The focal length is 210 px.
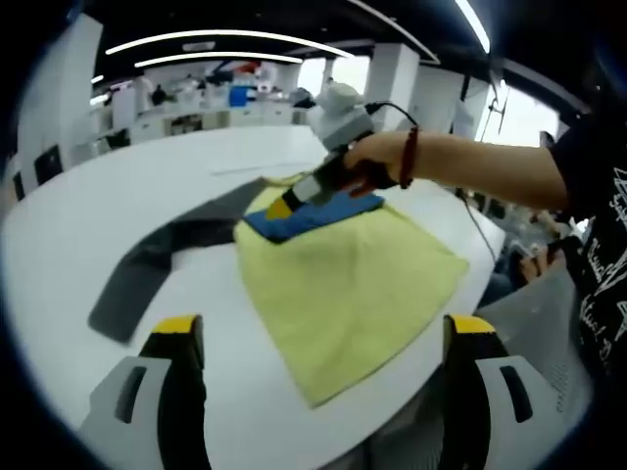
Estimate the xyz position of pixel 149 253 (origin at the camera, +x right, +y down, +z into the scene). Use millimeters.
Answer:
(-253, 31, 227)

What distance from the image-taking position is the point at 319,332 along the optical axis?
0.206 meters

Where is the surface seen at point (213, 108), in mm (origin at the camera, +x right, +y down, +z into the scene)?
(-1199, -1367, 1777)

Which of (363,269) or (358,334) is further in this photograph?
(363,269)

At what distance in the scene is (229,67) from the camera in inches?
162.02

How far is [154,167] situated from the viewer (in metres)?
0.464

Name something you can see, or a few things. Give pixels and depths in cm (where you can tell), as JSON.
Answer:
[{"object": "yellow T-shirt", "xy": [358, 284], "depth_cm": 27.0}, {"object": "blue sleeve", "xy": [318, 214], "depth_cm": 38.9}, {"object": "white table", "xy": [89, 214]}]

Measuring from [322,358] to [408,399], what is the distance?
103 millimetres

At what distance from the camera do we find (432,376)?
6.55 inches

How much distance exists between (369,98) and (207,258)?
4.532 meters

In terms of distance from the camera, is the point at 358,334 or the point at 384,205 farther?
the point at 384,205

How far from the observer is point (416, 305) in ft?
0.823

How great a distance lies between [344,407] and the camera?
0.139 meters

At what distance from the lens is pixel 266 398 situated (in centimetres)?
13.8

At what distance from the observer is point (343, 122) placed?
0.702ft

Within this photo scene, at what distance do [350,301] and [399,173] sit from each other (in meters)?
0.163

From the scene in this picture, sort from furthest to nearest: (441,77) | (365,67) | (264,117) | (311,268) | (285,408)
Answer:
1. (365,67)
2. (441,77)
3. (264,117)
4. (311,268)
5. (285,408)

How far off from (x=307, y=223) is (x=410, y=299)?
0.692 feet
